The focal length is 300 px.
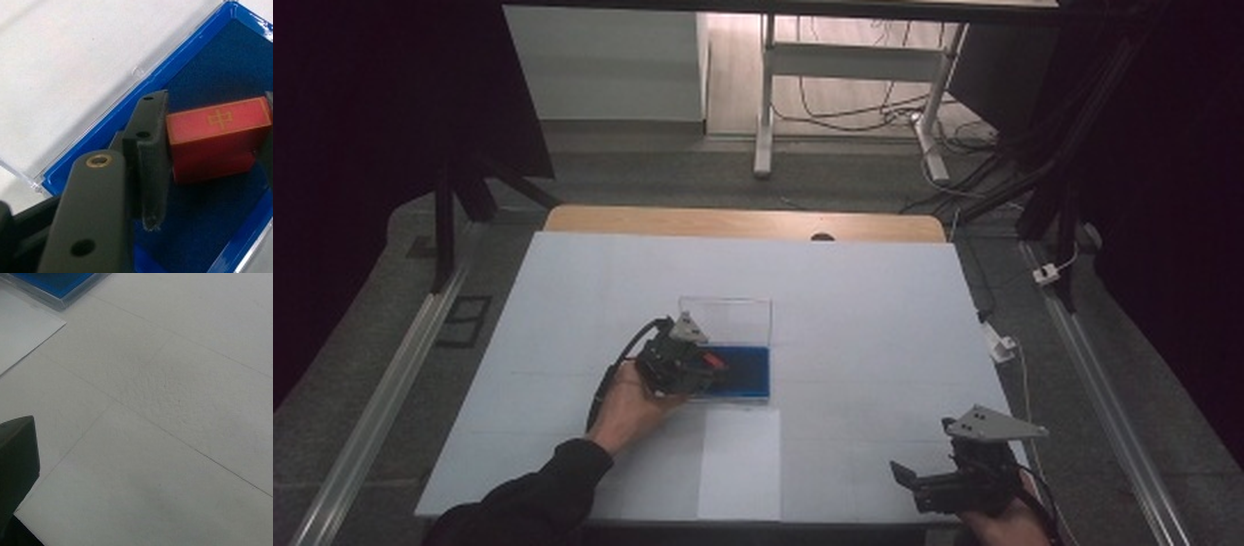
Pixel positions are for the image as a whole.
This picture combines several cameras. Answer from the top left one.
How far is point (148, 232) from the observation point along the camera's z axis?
11.5 centimetres

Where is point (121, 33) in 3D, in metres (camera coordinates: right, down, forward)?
(-0.008, -0.059, 0.176)

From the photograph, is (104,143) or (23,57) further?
(23,57)

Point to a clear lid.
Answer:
(30,57)

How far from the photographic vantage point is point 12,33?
0.19m

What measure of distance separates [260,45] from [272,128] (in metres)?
0.08

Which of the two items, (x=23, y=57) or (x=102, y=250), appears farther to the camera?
(x=23, y=57)

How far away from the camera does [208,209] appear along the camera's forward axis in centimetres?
11.4

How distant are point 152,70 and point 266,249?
9.7cm

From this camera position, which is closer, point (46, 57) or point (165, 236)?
point (165, 236)

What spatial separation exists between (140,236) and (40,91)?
96 mm

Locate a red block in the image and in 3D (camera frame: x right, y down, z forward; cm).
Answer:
[216,140], at (2.3, 0.1, 8.1)

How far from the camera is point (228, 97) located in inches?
5.24

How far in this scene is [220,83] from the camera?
13.7 cm

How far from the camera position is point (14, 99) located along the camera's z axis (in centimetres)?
16.8

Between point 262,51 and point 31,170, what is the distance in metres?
0.13

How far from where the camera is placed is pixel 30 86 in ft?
0.56

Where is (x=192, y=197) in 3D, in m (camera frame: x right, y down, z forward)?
(0.023, 0.025, 0.118)

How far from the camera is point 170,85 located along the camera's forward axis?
14.0cm
